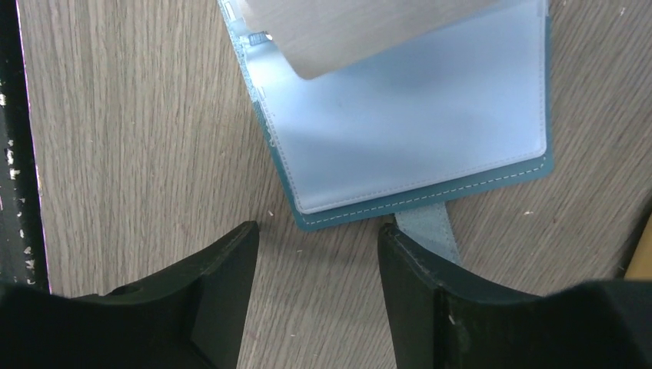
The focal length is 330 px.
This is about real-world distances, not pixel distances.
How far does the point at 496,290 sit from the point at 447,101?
6.8 cm

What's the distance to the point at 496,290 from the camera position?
7.2 cm

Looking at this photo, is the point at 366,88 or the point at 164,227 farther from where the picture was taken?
the point at 164,227

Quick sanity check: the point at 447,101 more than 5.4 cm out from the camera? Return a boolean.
true

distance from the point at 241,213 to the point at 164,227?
3.9 cm

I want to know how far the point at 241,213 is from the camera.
15.0 cm

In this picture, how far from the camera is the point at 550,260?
15.1 cm

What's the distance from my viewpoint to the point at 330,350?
18.5 cm

